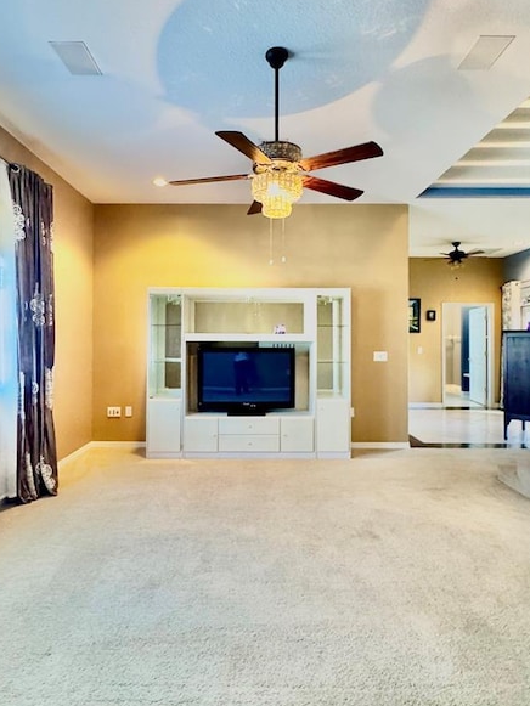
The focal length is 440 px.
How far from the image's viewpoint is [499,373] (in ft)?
30.0

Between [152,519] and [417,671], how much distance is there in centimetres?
203

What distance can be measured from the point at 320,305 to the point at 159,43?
3.37 meters

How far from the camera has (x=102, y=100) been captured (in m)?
2.91

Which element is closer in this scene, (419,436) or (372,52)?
(372,52)

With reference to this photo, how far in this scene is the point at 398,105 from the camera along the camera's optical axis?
3.00m

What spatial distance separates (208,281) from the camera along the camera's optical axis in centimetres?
535

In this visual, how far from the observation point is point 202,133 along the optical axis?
11.2 ft

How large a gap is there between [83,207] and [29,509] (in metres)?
3.29

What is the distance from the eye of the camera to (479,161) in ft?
15.0

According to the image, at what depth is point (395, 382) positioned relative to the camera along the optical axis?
546cm

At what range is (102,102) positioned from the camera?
2.95 metres

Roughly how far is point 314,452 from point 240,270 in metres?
2.31

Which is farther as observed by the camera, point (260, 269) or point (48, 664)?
point (260, 269)

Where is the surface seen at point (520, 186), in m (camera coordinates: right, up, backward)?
(2.98, 1.96, -5.16)

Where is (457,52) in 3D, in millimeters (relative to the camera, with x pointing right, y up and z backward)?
(1068, 1671, -2419)

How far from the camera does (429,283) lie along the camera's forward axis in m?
9.30

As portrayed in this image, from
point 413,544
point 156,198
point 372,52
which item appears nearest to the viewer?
point 372,52

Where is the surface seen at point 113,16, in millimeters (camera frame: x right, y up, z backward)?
(-748, 1666, -2112)

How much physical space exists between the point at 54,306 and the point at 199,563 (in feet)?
8.60

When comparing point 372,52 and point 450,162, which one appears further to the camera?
point 450,162

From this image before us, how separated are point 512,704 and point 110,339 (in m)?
4.84

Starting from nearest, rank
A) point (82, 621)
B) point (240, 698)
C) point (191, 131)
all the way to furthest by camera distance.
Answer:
point (240, 698), point (82, 621), point (191, 131)
